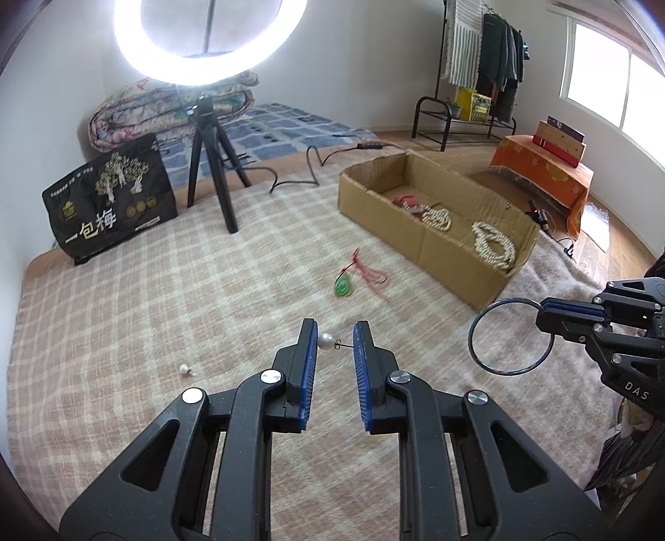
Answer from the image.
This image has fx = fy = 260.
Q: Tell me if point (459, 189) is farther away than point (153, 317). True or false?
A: true
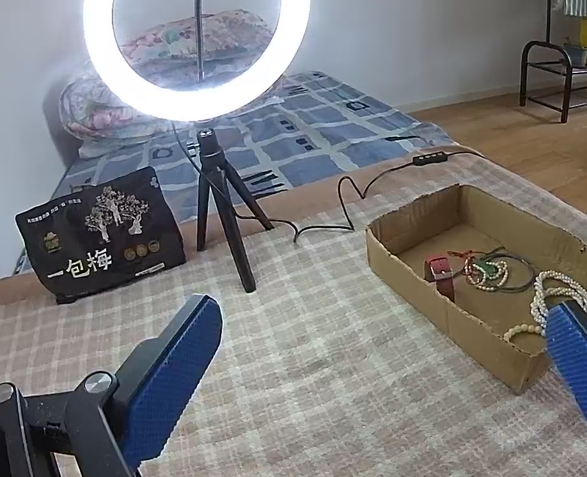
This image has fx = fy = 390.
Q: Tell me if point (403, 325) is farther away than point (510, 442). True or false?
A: true
